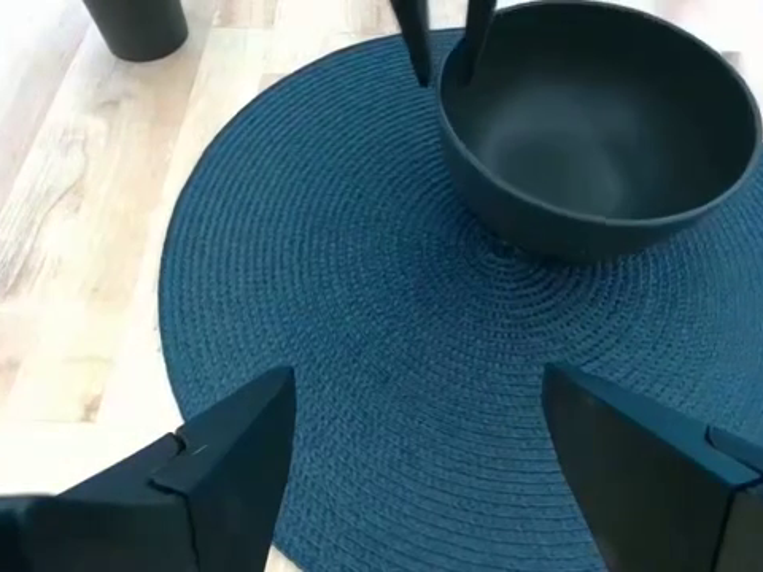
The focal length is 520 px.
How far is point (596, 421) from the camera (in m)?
0.085
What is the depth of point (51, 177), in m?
0.321
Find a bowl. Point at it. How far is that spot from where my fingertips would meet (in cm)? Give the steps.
Where the fingertips would meet: at (415, 381), depth ≈ 11.0 cm
Bowl: at (603, 126), depth ≈ 29.8 cm
Ahead = object depth − fingertip depth = 29.8 − 11.0 = 18.8 cm
Right of the fingertips ≈ 12.7 cm
Down from the fingertips ≈ -11.5 cm
Distance = √(ahead² + right² + down²) = √(18.8² + 12.7² + (-11.5)²) = 25.4 cm
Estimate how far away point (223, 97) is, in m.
0.354
